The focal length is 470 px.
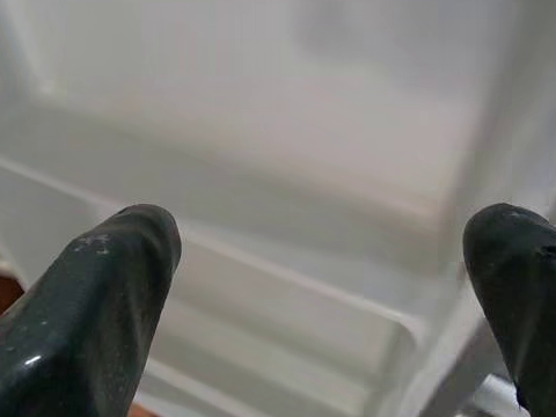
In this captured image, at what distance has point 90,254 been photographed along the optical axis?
0.236ft

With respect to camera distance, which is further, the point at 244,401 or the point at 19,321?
the point at 244,401

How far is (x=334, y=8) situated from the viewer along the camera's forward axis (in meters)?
0.238

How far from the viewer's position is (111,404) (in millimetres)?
71

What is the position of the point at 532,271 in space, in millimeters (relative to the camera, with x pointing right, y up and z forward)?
(41, -10, 75)

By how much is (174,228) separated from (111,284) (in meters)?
0.036

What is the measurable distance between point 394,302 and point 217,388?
311mm

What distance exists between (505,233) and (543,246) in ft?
0.035

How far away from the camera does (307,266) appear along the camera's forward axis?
0.871ft

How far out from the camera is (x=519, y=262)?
7.9 cm

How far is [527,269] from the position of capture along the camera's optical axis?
0.076 m

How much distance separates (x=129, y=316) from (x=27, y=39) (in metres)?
0.365

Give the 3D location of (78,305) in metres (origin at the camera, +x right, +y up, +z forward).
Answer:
(-0.026, -0.013, 0.063)

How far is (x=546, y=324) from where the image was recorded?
2.84 inches

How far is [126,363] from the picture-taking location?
76 millimetres

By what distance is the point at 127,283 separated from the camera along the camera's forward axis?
0.074 metres

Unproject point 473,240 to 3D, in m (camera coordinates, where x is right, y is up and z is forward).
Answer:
(0.041, -0.007, 0.098)

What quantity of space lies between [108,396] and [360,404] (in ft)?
1.498

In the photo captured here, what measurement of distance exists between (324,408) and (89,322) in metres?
0.471
